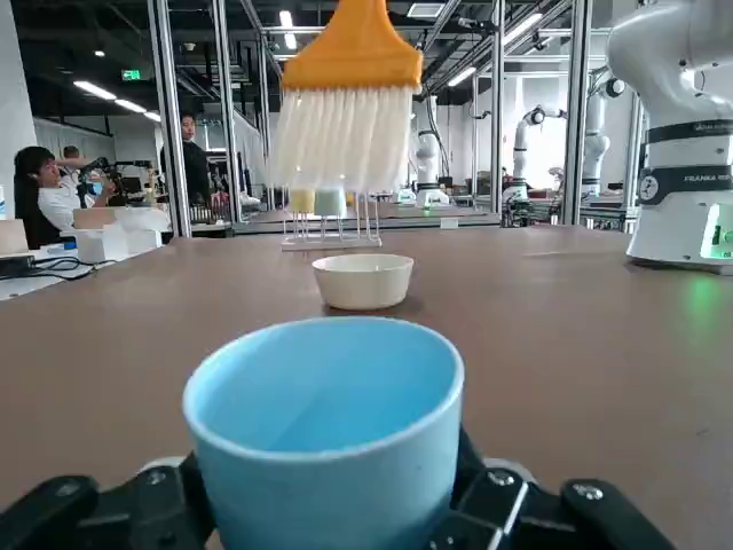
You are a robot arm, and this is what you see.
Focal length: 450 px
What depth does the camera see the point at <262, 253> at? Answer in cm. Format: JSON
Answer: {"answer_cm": 94.7}
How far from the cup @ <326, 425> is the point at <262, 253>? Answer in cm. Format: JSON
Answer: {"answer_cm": 83.4}
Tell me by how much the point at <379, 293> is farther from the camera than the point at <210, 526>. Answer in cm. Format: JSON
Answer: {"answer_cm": 36.8}
